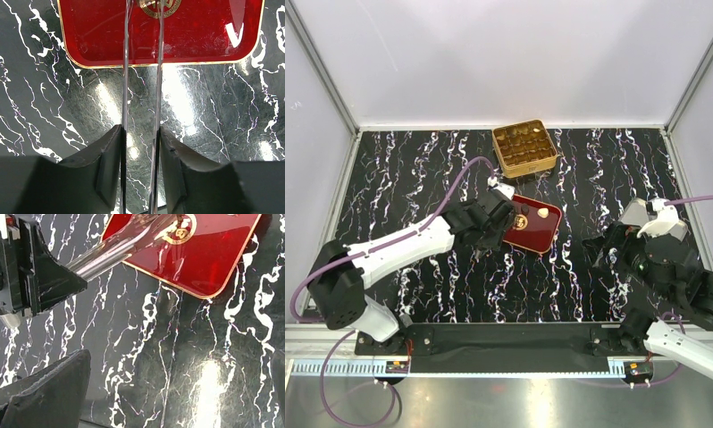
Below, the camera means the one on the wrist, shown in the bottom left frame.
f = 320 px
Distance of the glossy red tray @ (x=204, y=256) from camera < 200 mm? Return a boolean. false
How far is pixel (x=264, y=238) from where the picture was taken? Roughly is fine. about 40 cm
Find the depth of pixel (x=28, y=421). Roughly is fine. about 10 cm
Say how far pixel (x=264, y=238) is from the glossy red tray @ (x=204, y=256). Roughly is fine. about 8 cm
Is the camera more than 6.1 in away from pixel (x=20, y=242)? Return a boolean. true
